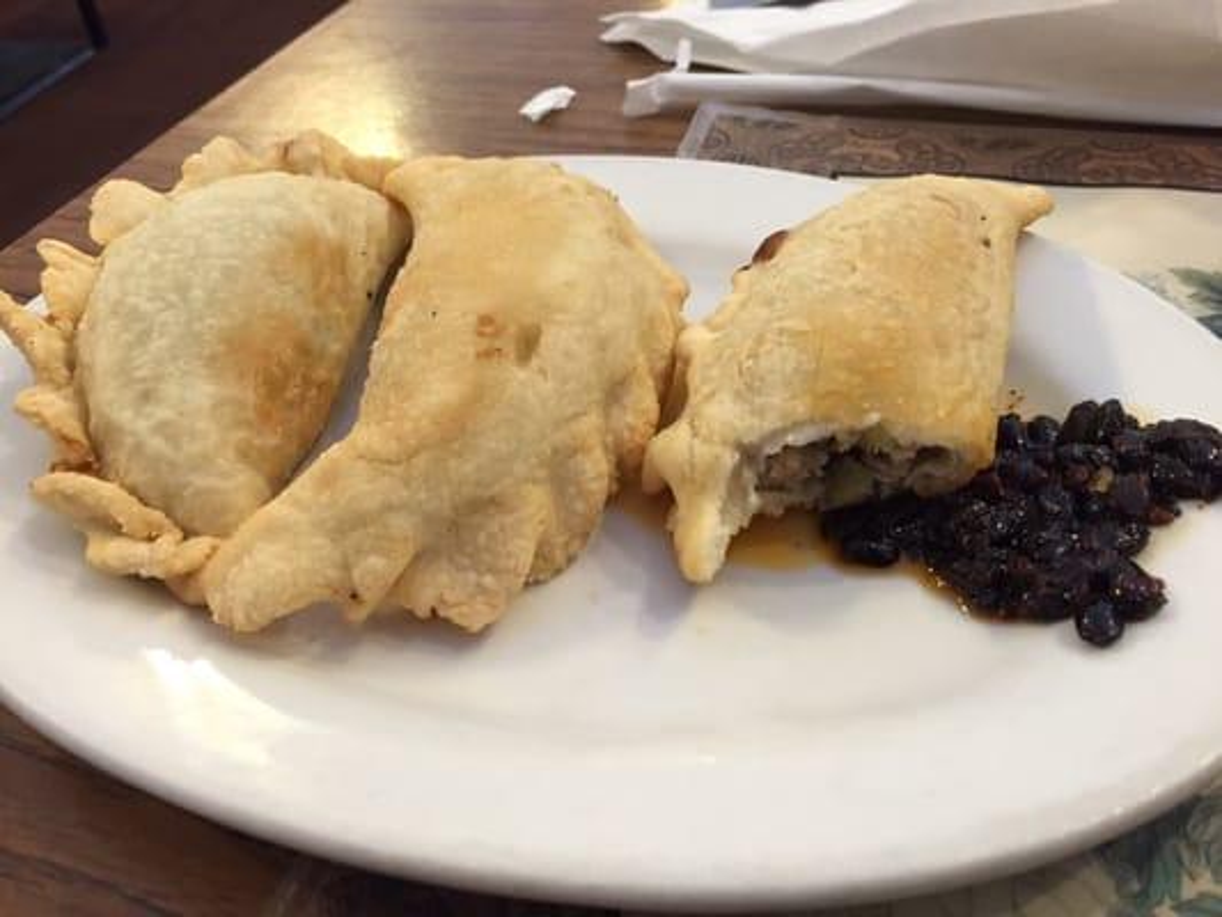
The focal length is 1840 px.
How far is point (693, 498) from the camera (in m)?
0.379
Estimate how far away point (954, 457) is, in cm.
38.6
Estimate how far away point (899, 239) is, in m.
0.403
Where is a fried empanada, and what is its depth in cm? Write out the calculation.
Position in the image: (473, 406)
Endpoints: (257, 626), (615, 205)
Apparent span = sqrt((615 - 257)^2 + (626 - 205)^2) = 553 px
Real span ≈ 11.5 cm
Depth = focal length * real span / apparent span = 1840 * 11.5 / 553 = 38.3 cm
